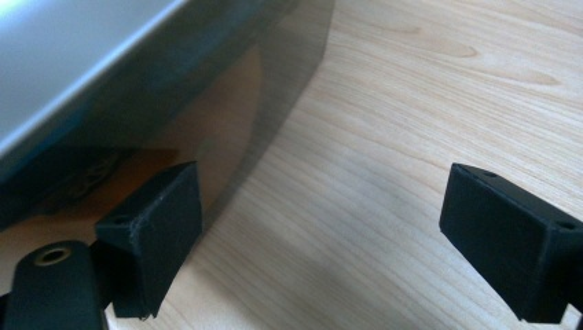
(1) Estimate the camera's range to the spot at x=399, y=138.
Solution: 176 mm.
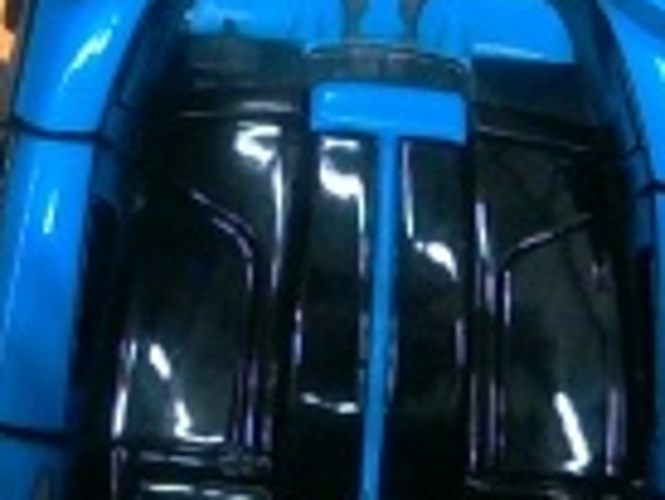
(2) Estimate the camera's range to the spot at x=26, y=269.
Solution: 76 mm.
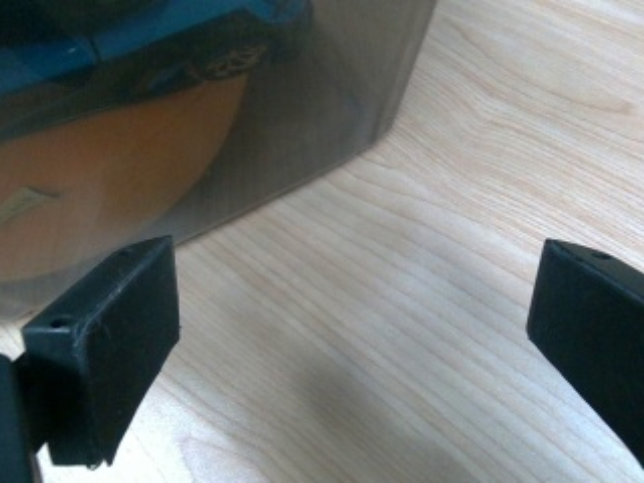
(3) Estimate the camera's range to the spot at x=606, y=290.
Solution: 79 mm.
